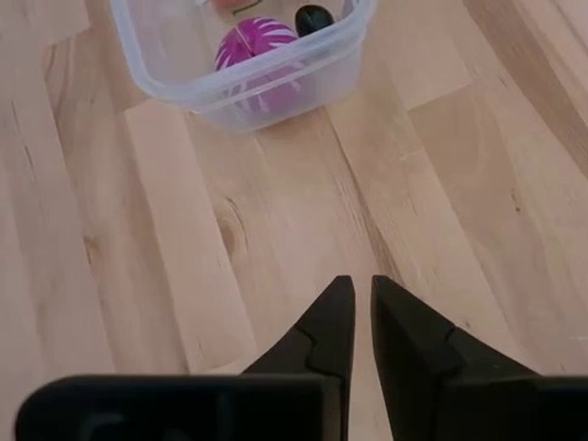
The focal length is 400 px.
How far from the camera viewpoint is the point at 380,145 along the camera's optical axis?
0.251 m

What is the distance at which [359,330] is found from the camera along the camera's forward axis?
23.2 centimetres

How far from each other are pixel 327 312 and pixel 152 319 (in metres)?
0.210

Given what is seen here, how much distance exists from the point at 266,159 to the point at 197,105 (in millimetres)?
73

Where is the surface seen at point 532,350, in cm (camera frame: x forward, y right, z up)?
(20.9, 13.3, -7.3)

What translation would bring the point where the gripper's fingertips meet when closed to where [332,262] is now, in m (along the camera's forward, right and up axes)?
(0.136, 0.003, -0.006)

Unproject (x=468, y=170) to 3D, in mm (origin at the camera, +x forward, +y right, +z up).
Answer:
(235, 107, 30)

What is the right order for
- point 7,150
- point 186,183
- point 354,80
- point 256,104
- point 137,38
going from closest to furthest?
point 137,38 < point 256,104 < point 354,80 < point 186,183 < point 7,150

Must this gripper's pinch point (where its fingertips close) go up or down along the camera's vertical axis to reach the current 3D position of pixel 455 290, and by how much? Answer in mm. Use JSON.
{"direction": "down", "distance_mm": 22}

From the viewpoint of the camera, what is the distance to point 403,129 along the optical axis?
0.249 metres

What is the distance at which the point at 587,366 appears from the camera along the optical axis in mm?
201

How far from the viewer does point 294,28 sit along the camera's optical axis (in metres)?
0.278

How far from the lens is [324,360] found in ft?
0.204

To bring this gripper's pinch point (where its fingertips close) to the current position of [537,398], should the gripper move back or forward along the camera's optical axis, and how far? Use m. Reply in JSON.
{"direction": "back", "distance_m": 0.071}

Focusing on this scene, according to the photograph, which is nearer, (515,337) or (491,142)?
(515,337)

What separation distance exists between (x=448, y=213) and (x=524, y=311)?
7.0 centimetres

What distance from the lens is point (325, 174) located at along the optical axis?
0.255 meters

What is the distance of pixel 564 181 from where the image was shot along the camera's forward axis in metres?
0.221

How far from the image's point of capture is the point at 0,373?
0.279m

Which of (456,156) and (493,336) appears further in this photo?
(456,156)

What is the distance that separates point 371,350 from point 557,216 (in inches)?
5.30

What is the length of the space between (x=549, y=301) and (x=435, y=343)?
190 millimetres

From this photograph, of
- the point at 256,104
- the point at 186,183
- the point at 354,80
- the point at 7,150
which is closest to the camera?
the point at 256,104

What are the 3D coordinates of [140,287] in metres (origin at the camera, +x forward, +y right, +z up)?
(0.268, -0.099, -0.043)

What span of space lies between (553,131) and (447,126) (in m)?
0.063

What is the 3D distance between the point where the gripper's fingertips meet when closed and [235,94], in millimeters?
136

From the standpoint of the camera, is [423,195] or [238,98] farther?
[423,195]
